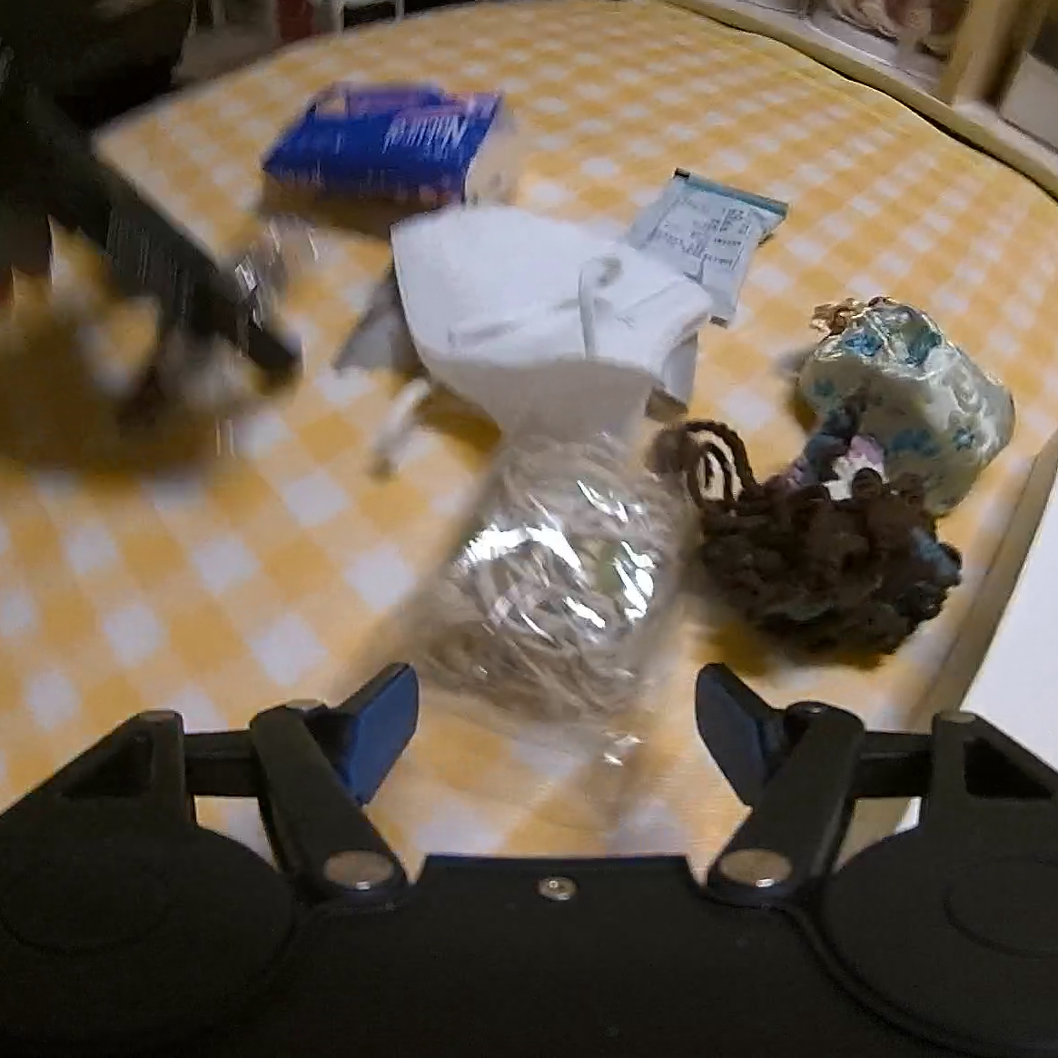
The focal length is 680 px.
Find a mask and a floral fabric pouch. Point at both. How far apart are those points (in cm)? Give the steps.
Mask: pixel (538, 304), depth: about 26.0 cm
Floral fabric pouch: pixel (912, 396), depth: about 23.2 cm
Gap in the image plane: about 14.8 cm
Depth gap = 26.0 - 23.2 = 2.8 cm
Straight-line distance = sqrt(gap in the image plane^2 + depth gap^2) = sqrt(14.8^2 + 2.8^2) = 15.1 cm
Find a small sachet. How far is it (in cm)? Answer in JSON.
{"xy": [712, 232], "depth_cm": 31.8}
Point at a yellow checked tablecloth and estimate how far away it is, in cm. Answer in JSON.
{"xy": [93, 568], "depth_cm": 20.4}
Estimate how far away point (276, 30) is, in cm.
110.8
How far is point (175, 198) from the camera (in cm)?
32.2
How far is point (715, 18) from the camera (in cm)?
54.6
